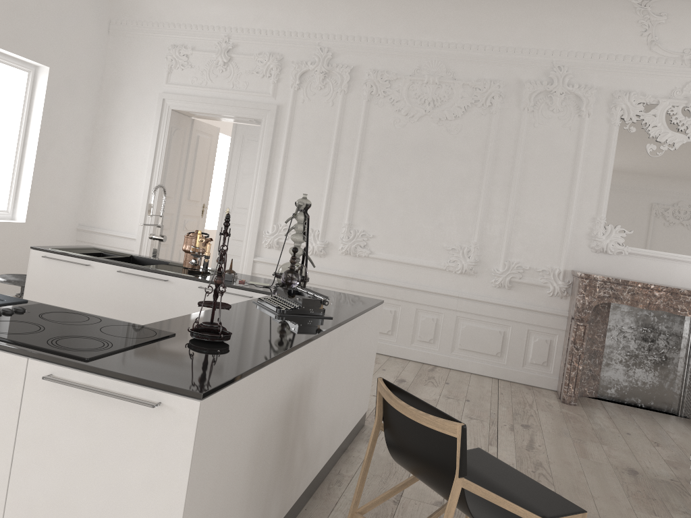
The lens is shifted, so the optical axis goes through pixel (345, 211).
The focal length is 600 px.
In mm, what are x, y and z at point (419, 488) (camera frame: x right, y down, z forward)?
(409, 1537, 3305)

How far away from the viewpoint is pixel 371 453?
2.54 meters

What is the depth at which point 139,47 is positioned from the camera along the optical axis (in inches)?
294

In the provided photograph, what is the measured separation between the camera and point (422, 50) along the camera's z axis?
655 cm

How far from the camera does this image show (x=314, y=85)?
6.84 metres

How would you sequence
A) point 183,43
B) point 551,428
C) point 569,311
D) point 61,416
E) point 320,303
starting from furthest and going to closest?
point 183,43 > point 569,311 > point 551,428 > point 320,303 > point 61,416

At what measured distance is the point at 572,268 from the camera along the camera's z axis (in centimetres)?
607

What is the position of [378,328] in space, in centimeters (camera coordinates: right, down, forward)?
(23, 82, 415)

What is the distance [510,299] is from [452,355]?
86 cm

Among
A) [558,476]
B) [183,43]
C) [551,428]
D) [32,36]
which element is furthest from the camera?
[183,43]

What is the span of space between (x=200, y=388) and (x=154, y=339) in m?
0.52

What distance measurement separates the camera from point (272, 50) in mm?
7018

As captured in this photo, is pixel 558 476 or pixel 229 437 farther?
pixel 558 476

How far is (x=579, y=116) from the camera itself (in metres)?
6.12

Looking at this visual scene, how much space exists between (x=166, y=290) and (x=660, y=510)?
10.8 ft

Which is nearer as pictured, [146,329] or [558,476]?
[146,329]

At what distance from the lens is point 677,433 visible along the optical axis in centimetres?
519

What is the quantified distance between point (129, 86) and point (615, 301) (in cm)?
605

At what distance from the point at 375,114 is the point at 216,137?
2.78 metres

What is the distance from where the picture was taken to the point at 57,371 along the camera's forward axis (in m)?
1.76

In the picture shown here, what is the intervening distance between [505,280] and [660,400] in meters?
1.89

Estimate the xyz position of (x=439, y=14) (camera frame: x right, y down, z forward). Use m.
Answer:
(1.00, -2.10, 6.37)
